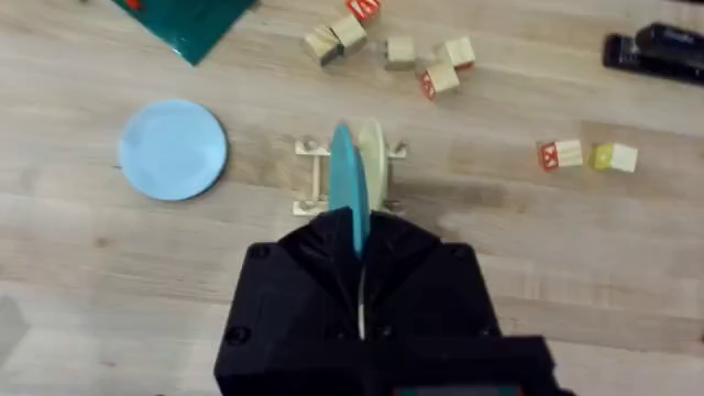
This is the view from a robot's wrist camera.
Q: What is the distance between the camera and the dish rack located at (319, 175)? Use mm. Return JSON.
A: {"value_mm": 465}
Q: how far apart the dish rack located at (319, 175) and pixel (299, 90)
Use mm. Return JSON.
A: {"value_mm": 103}
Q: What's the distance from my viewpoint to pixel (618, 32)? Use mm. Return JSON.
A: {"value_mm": 511}
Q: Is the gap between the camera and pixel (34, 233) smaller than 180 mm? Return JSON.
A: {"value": false}
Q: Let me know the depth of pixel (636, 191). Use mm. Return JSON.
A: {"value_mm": 496}
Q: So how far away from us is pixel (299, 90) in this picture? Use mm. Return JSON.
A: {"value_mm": 472}
